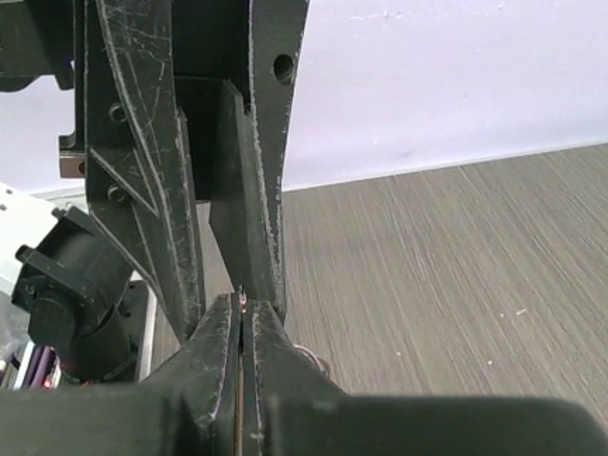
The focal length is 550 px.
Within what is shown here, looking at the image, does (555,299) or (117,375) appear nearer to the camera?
(117,375)

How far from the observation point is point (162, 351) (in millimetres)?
496

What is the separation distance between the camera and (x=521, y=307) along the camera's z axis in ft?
1.66

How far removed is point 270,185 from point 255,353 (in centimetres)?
7.3

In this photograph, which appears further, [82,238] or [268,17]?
[82,238]

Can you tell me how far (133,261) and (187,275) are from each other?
0.117ft

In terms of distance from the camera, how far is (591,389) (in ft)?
1.43

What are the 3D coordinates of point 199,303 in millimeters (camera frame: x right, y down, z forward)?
(-29, 21, 150)

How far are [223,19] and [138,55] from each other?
3.6 cm

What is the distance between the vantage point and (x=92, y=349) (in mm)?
419

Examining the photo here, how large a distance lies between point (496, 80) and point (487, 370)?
39.1cm

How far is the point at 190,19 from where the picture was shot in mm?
166

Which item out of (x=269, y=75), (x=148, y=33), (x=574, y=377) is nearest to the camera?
(x=148, y=33)

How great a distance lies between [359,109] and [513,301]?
30.3cm

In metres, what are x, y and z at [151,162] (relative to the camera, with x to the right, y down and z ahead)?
(-0.042, -0.018, 0.151)

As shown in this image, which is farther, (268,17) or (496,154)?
(496,154)

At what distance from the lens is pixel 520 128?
29.23 inches

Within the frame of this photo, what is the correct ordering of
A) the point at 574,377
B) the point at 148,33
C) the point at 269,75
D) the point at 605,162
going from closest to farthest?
the point at 148,33 < the point at 269,75 < the point at 574,377 < the point at 605,162

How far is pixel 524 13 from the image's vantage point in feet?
2.14

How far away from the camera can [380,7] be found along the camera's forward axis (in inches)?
24.53

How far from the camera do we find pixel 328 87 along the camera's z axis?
669 mm

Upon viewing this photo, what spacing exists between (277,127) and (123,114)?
0.164 feet

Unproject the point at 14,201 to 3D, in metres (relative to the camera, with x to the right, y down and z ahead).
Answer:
(-0.215, -0.020, 0.392)
